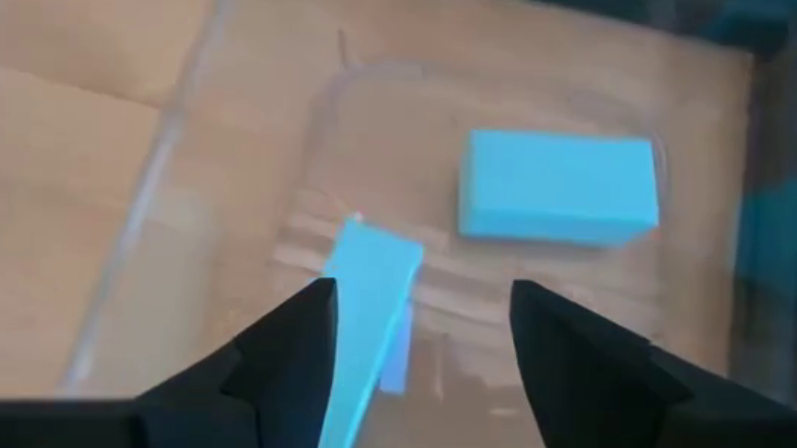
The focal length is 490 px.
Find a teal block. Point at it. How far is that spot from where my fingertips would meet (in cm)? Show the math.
Where the fingertips would meet: at (425, 302), depth ≈ 10.9 cm
Teal block: at (557, 186), depth ≈ 16.9 cm
Forward = object depth − fingertip depth = 16.9 − 10.9 = 6.0 cm
Right of the fingertips ≈ 5.2 cm
Down from the fingertips ≈ -3.0 cm
Distance = √(forward² + right² + down²) = √(6.0² + 5.2² + (-3.0)²) = 8.5 cm
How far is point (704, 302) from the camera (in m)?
0.181
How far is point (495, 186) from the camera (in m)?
0.170
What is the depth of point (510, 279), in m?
0.183
